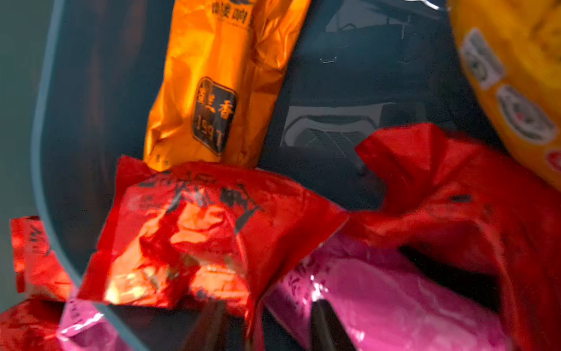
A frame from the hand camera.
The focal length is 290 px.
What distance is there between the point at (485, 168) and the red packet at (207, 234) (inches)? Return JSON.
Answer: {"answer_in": 3}
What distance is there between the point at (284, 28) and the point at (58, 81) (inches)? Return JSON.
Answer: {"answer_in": 4}
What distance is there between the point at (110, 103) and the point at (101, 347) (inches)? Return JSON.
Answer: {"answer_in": 5}
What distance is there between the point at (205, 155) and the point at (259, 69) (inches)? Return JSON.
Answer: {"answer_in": 2}
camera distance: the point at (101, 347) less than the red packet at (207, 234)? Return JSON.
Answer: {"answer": false}
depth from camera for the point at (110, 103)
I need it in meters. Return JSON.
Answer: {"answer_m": 0.13}
